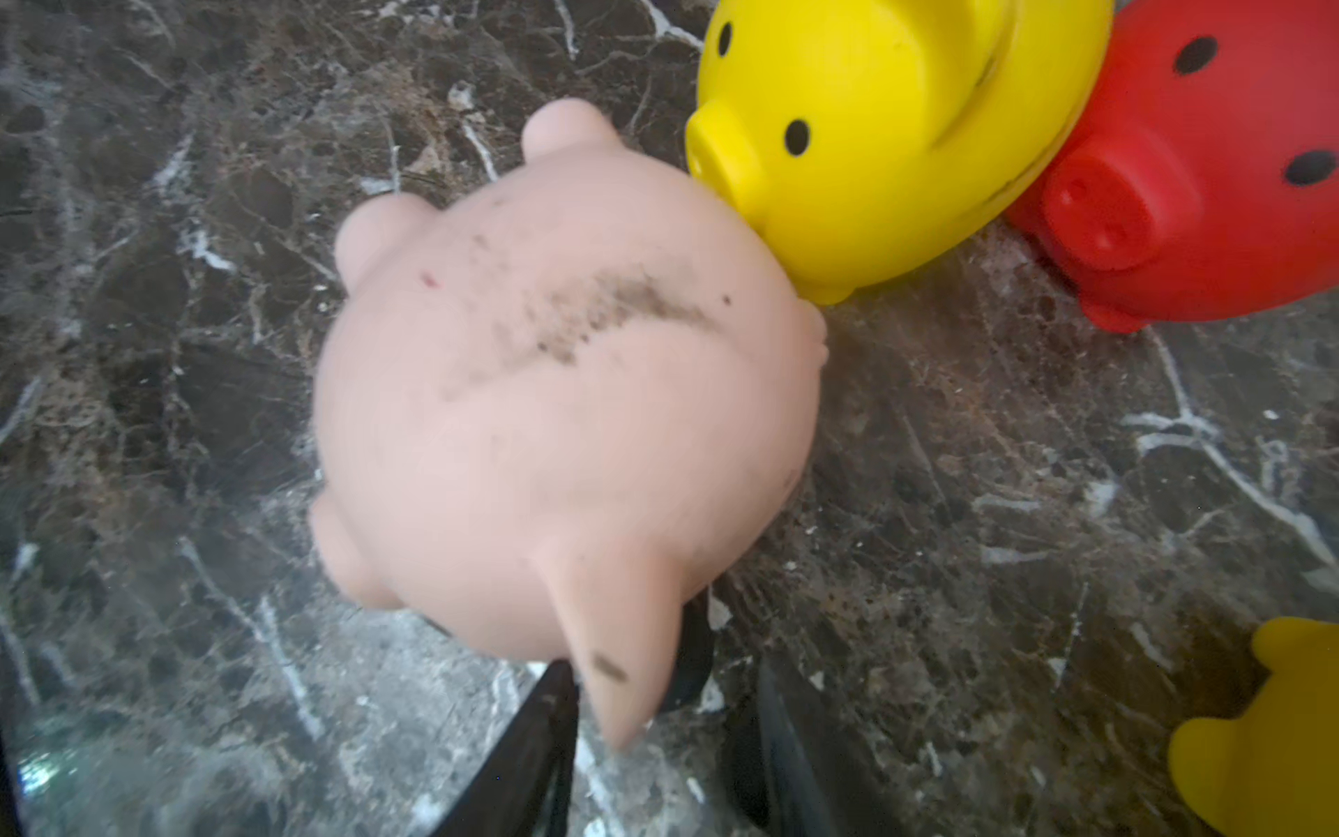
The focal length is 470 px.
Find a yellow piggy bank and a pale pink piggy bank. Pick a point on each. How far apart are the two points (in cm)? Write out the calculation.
Yellow piggy bank: pixel (881, 117), depth ≈ 10.8 cm
Pale pink piggy bank: pixel (574, 356), depth ≈ 8.3 cm
Gap across the image ≈ 8.6 cm
Depth gap = 10.8 − 8.3 = 2.5 cm
Total distance = √(gap across the image² + depth gap²) = √(8.6² + 2.5²) = 9.0 cm
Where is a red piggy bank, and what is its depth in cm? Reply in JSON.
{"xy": [1183, 204], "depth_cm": 12.6}
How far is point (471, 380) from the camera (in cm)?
8.2
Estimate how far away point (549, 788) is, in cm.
7.5
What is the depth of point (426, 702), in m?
0.15
